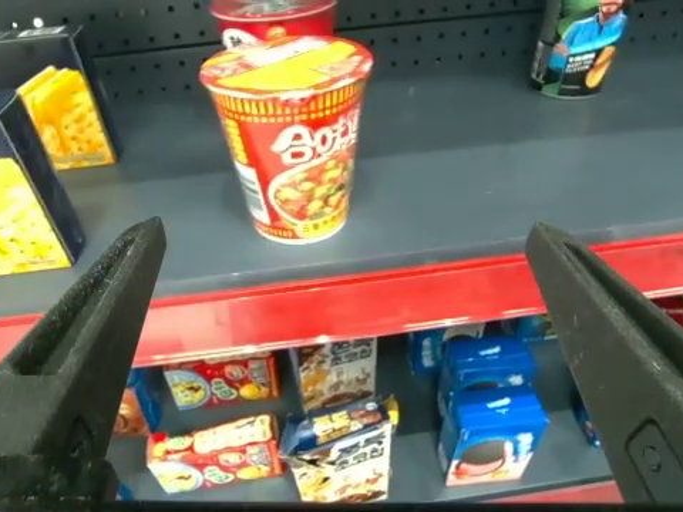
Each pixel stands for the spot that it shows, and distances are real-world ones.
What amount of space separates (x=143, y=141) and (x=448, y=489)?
56.2 cm

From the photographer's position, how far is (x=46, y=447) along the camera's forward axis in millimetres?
63

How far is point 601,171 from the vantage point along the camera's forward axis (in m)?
0.382

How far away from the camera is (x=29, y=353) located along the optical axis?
75 millimetres

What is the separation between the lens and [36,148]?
267 millimetres

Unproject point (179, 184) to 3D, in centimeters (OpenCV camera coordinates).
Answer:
(-13.1, -5.8, 37.2)

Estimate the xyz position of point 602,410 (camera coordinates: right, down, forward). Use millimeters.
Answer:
(51, 30, 94)

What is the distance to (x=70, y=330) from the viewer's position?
8.1 cm

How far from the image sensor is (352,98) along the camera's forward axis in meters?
0.270

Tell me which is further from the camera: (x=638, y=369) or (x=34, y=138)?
(x=34, y=138)

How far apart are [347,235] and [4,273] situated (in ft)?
0.753

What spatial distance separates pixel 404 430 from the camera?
0.672 meters

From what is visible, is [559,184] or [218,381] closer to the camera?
[559,184]

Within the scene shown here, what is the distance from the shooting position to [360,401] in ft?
1.741

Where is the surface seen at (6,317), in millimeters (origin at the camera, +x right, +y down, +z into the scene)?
(-204, 38, 268)

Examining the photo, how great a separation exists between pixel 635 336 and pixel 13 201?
1.008 feet

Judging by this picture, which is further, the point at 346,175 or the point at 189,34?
the point at 189,34

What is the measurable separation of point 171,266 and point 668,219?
0.338 metres

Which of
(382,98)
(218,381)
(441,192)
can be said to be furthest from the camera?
(218,381)

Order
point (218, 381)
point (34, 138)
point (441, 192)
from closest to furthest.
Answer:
point (34, 138), point (441, 192), point (218, 381)

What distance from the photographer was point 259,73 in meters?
0.266

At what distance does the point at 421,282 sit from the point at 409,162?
4.98 inches

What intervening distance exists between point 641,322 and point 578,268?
1.8cm
